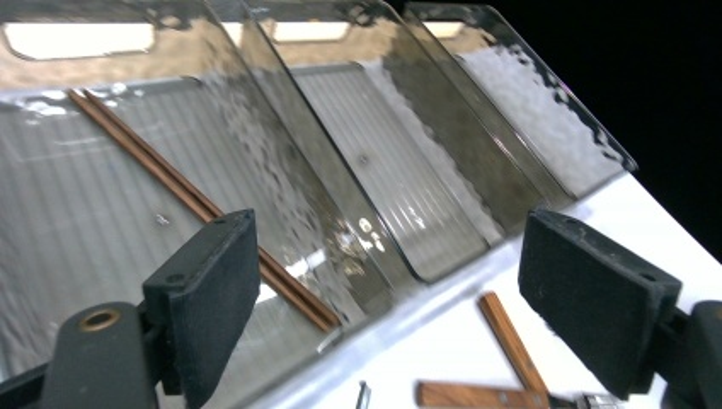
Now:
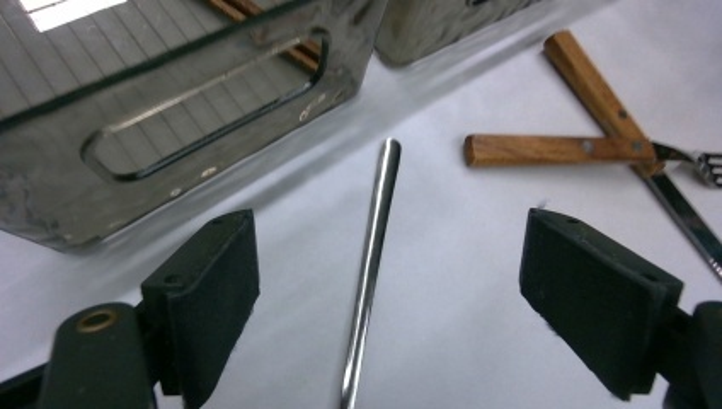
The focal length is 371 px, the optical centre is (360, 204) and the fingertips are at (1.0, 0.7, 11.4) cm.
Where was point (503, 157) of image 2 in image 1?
[444, 403]
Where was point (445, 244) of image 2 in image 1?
out of view
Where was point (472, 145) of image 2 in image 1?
[422, 391]
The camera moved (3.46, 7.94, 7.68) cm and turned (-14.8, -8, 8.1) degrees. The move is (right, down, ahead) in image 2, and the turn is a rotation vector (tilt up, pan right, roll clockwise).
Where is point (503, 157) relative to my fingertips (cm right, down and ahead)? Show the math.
In image 1: (444, 403)
Lens distortion: small
Corrected for the turn = (444, 403) rotated by (14.8, 8, -8.1) degrees = (510, 282)
Parallax in y = 282 - 157 = 125 px
Pixels from centre = 282 - 204 = 78 px
Depth = (focal length * move down - pixels from centre * move ahead) / parallax = (371 * 7.94 - 78 * 7.68) / 125 = (2945.74 - 599.04) / 125 = 2346.7 / 125 = 18.8 cm
Right of the camera = (x - centre x) * depth / focal length = (503 - 360) * 18.8 / 371 = 7.2 cm
Down from the camera = (y - centre y) * depth / focal length = (157 - 204) * 18.8 / 371 = -2.4 cm
Offset = (right, down, depth) - fingertips = (7.2, -2.4, 18.8) - (1.0, 0.7, 11.4) = (6.2, -3.1, 7.4) cm
Between the fingers? no
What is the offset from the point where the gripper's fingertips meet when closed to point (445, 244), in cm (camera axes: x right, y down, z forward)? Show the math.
In image 1: out of view, so can't triangulate
Depth ~ 17.3 cm
Right of the camera = (x - centre x) * depth / focal length = (445 - 360) * 17.3 / 371 = 4.0 cm
Down from the camera = (y - centre y) * depth / focal length = (244 - 204) * 17.3 / 371 = 1.9 cm
Offset = (right, down, depth) - fingertips = (4.0, 1.9, 17.3) - (1.0, 0.7, 11.4) = (3.0, 1.2, 5.9) cm
Between the fingers? no
